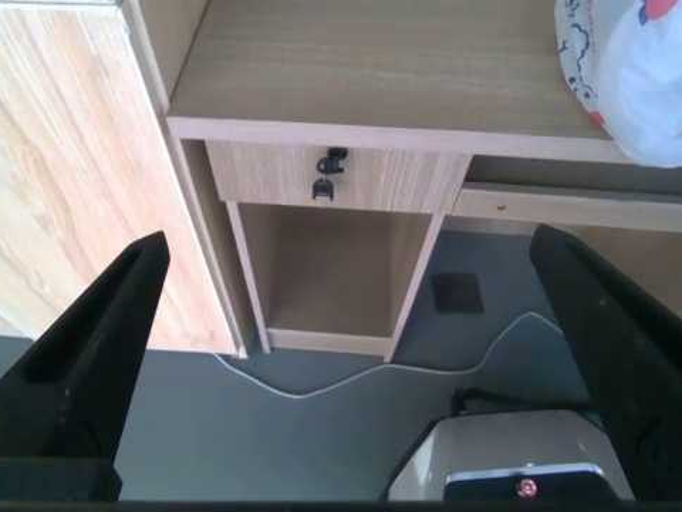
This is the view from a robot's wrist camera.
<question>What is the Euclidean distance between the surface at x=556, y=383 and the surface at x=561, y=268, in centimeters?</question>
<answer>roughly 108.1 centimeters</answer>
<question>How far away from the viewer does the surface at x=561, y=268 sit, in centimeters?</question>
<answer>It's about 12.3 centimeters away.</answer>
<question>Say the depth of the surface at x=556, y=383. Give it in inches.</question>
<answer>Roughly 42.5 inches.</answer>
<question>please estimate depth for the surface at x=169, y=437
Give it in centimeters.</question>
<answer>Roughly 96.0 centimeters from the viewpoint.</answer>
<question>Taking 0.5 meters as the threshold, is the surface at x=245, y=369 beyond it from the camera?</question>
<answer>yep</answer>
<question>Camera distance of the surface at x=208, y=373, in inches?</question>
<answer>Roughly 41.1 inches.</answer>
